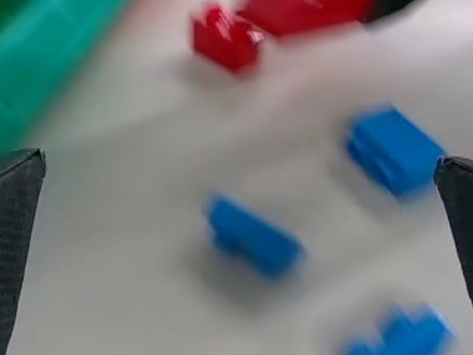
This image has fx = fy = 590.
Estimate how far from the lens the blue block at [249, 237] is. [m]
0.187

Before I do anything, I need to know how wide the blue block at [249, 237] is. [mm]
14

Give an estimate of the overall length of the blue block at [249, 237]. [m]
0.032

